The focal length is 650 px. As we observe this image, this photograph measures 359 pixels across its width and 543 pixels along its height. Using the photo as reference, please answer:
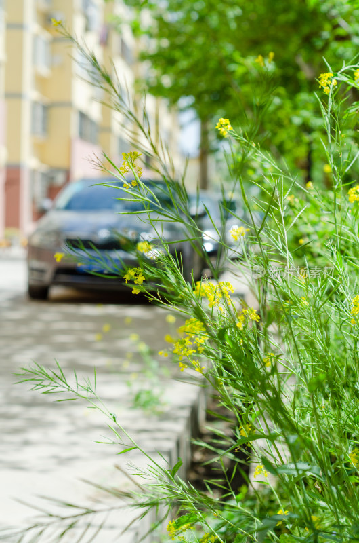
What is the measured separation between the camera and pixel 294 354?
1445 mm

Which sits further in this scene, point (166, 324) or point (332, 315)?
point (166, 324)

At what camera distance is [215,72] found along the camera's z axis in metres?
11.5

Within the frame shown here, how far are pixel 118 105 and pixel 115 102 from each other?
0.01m

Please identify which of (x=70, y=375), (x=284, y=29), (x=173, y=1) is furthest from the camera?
(x=173, y=1)

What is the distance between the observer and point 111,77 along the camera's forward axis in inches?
52.7

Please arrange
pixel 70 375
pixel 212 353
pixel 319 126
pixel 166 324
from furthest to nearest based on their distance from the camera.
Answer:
pixel 166 324 > pixel 319 126 > pixel 70 375 > pixel 212 353

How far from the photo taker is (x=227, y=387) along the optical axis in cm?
187

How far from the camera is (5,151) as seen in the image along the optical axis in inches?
1081

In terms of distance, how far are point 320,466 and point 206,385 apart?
1.00 feet

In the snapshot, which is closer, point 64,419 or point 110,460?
point 110,460

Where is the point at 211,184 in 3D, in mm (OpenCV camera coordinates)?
(1113, -2989, 22594)

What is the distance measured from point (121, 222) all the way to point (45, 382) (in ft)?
12.7

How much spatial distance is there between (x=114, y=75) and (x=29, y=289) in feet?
23.5

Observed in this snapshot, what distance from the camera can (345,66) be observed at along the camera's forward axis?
1.52 metres

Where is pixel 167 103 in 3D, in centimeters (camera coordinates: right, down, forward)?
(-26, -365, 1420)

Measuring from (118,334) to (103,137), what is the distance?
3174 cm

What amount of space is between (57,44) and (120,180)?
102 ft

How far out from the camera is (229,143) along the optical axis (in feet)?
4.66

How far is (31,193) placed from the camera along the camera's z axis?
28672 millimetres

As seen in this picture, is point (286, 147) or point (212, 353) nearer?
point (212, 353)

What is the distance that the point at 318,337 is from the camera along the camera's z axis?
1.26 metres

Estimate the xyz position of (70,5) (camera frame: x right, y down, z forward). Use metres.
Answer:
(-4.87, -11.85, 29.09)
